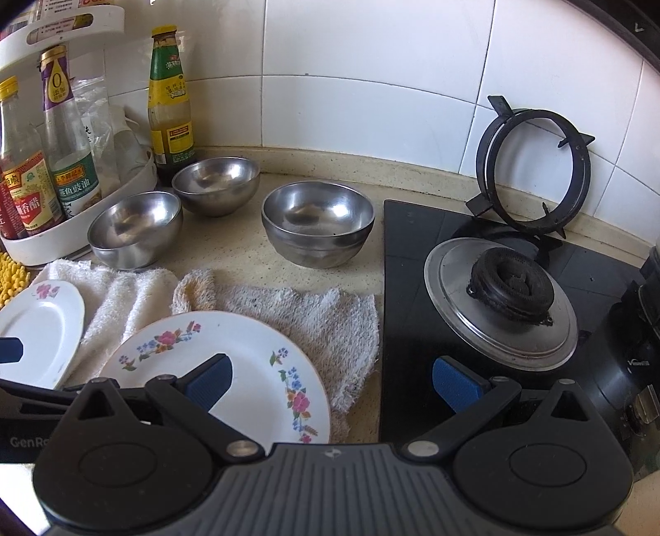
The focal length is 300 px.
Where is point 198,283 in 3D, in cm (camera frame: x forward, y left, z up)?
(26.5, 12.3, 0.3)

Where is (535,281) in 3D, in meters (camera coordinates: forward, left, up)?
(0.282, -0.220, 0.006)

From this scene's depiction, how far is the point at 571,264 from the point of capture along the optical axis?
1.201 feet

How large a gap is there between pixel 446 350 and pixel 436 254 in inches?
5.21

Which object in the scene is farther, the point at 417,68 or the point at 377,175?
the point at 377,175

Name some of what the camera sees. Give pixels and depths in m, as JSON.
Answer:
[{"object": "stove", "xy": [495, 289], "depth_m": 0.267}]

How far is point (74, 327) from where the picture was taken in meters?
0.208

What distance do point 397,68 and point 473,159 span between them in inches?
7.40

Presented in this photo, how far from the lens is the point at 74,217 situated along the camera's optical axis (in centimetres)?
26.4

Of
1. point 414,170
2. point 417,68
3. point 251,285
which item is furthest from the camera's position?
point 414,170

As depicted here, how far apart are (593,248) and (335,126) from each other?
1.698 ft

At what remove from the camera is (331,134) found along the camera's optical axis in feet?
1.428

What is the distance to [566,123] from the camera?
303 mm

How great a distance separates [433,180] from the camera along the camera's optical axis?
451 mm

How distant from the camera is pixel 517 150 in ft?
1.311

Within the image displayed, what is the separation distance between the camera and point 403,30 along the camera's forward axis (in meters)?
0.308

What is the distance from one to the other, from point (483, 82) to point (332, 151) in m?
0.265

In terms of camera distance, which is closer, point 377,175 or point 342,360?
point 342,360
